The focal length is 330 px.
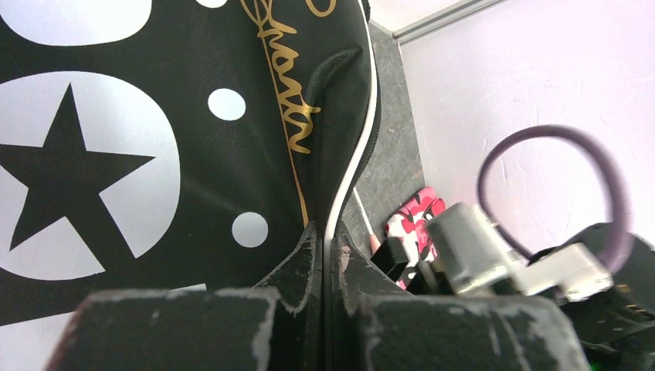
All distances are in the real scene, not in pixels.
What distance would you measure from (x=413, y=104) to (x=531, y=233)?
391 millimetres

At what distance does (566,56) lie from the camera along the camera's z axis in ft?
2.099

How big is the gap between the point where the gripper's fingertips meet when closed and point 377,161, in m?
0.477

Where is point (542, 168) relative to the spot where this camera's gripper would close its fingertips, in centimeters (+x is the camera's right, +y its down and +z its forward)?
(43.1, -5.6, 52.9)

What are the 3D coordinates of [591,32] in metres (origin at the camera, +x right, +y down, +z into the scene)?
(0.481, -0.286, 0.616)

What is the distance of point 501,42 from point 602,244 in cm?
65.4

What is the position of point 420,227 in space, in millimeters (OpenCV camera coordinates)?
(172, 80, 655)

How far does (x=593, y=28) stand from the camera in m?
0.613

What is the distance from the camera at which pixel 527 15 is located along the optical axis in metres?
0.670

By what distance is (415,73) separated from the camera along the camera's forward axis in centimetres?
81.1

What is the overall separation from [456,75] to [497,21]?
5.14 inches

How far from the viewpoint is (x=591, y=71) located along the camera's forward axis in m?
0.620

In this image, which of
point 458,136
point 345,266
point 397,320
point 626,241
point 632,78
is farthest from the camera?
point 458,136

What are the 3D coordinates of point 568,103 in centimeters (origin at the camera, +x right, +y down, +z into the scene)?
(46.0, -16.1, 64.4)

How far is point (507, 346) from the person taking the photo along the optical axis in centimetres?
3.0

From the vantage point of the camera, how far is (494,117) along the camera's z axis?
2.368ft

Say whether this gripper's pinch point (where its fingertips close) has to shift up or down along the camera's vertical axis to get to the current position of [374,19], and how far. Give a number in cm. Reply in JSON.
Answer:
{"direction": "up", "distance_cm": 37.9}

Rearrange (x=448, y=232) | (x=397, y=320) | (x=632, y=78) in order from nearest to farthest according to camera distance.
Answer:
(x=397, y=320), (x=448, y=232), (x=632, y=78)

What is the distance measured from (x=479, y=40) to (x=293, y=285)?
0.802m

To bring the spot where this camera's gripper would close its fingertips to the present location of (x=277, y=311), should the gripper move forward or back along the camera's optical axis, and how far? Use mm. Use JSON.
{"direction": "back", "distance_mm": 113}

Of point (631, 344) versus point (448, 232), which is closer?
point (448, 232)

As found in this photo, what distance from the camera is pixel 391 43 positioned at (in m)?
0.754

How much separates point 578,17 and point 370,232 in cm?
56.9

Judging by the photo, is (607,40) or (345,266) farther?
(607,40)

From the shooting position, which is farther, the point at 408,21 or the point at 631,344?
the point at 408,21

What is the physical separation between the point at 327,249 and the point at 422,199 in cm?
63.3

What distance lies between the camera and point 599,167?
2.056ft
